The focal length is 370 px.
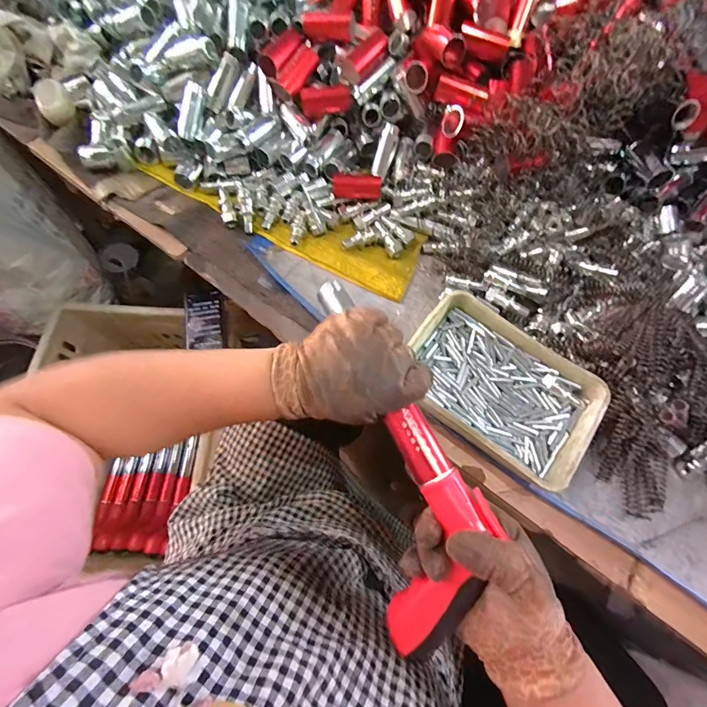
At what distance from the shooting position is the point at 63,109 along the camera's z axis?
0.520m

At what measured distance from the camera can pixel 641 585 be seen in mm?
363

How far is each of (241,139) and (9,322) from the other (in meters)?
0.780

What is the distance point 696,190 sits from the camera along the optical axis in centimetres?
48.1

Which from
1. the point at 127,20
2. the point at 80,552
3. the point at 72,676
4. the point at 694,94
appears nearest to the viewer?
the point at 72,676

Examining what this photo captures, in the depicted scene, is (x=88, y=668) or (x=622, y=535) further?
(x=622, y=535)

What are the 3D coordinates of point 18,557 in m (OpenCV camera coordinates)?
(-0.174, 0.106, 0.191)

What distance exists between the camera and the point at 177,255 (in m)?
0.473

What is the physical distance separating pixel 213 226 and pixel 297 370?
0.979 ft

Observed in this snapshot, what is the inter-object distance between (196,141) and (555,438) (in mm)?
567

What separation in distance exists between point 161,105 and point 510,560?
650 millimetres

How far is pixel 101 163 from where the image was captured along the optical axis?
495 millimetres

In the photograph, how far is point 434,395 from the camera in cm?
40.1

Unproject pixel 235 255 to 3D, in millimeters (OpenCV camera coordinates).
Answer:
(-151, -126, 473)

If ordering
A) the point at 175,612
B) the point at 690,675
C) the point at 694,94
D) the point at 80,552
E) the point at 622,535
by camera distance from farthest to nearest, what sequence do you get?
1. the point at 690,675
2. the point at 694,94
3. the point at 622,535
4. the point at 80,552
5. the point at 175,612

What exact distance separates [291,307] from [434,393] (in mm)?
196

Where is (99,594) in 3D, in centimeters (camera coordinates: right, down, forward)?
(-14.1, 13.4, 20.5)

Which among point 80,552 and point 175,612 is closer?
point 175,612

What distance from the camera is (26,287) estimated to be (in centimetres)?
76.0

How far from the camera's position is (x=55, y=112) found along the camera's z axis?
516 mm

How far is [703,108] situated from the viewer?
0.423m

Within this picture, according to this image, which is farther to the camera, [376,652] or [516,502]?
[516,502]

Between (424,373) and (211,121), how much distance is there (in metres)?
0.467
